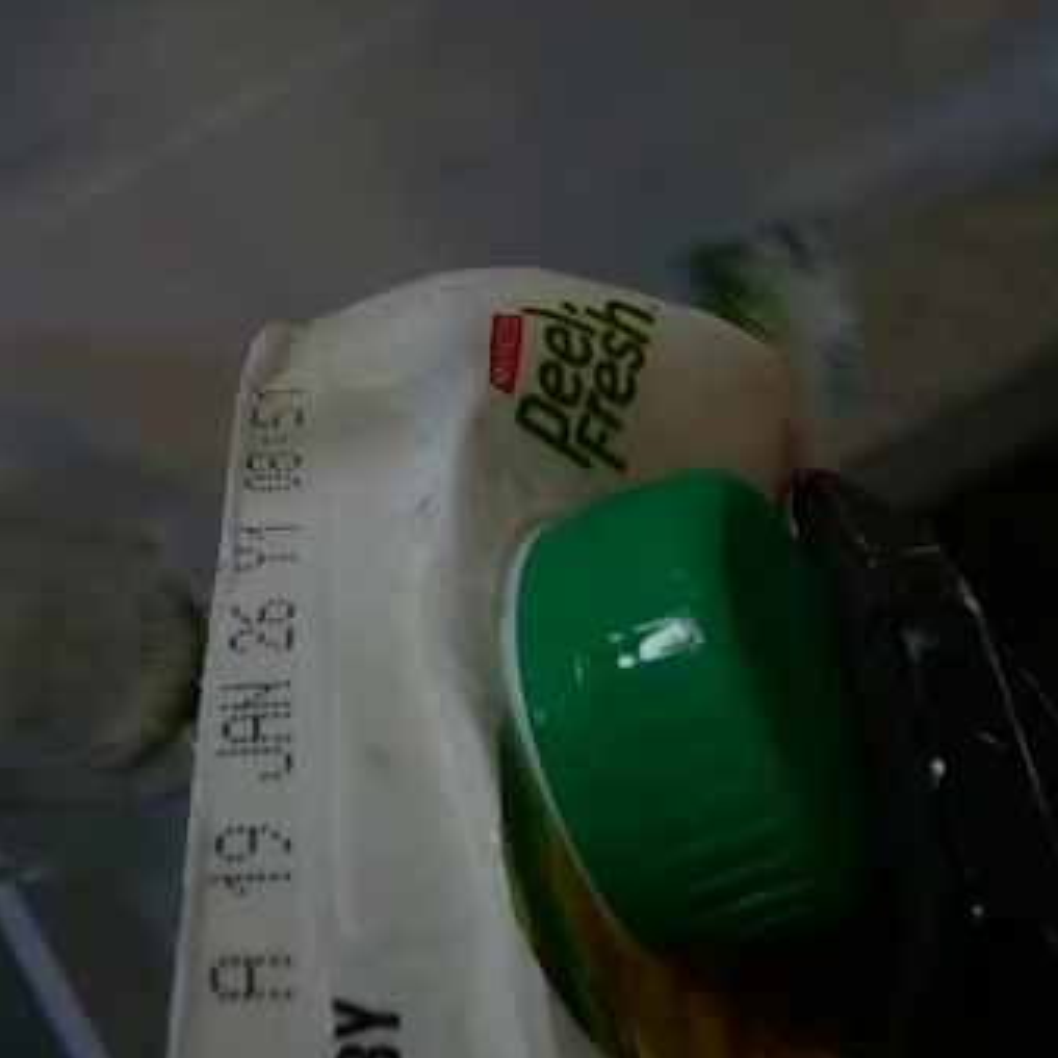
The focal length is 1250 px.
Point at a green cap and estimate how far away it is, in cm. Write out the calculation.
Pixel: (685, 710)
Endpoints: (602, 503), (779, 937)
Size in pixels = √((779 − 602)² + (937 − 503)²) = 469 px
Physical size ≈ 2.8 cm
Distance from the camera = focal length × physical size ÷ size in pixels = 1250 × 2.8 ÷ 469 = 7.5 cm
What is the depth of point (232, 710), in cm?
8.0
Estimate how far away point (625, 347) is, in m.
0.10
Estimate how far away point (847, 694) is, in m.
0.08
